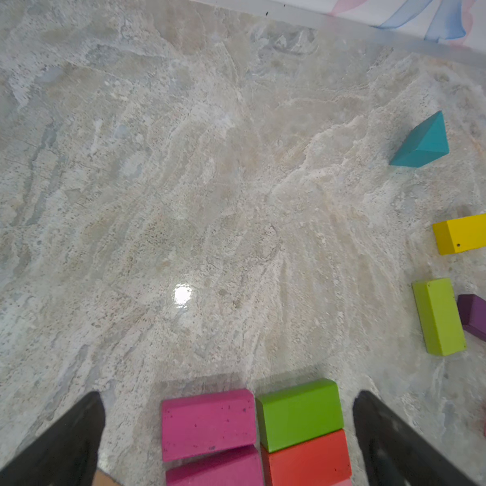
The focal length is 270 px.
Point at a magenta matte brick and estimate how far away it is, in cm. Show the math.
Location: (208, 424)
Edges: (161, 431), (255, 417)
Apparent size = √((255 - 161)² + (431 - 417)²) = 95 px
Physical size ≈ 6.1 cm
Depth = focal length × physical size / apparent size = 270 × 6.1 / 95 = 17.3 cm
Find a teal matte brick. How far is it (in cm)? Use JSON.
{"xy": [424, 146], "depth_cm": 24.3}
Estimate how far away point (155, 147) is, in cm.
20.7
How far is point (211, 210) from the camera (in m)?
0.21
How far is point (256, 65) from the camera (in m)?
0.24
